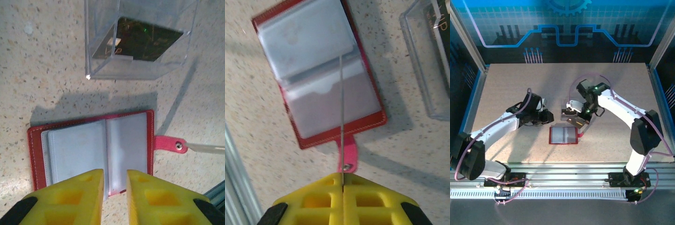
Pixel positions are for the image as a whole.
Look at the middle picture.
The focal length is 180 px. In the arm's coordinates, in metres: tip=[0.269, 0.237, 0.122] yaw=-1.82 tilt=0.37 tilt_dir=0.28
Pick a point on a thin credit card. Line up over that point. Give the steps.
Thin credit card: pixel (341, 117)
Spot straight below the gripper: (361, 133)
Gap right in the image: about -0.020 m
Gap up in the image: about 0.018 m
Image right, in the arm's axes = (cos(yaw), sin(yaw)) = (cos(-1.82), sin(-1.82)) = (-0.247, -0.969)
Image up, in the arm's axes = (-sin(yaw), cos(yaw)) = (0.969, -0.247)
Move = gap right * image right + gap up * image up = -0.020 * (-0.247, -0.969) + 0.018 * (0.969, -0.247) = (0.022, 0.015) m
Goal = tip + move = (0.269, 0.237) + (0.022, 0.015) = (0.291, 0.252) m
Length of the move = sqrt(0.022^2 + 0.015^2) = 0.027 m
Lined up to begin with (within 0.02 m)? 0.027 >= 0.02, so no
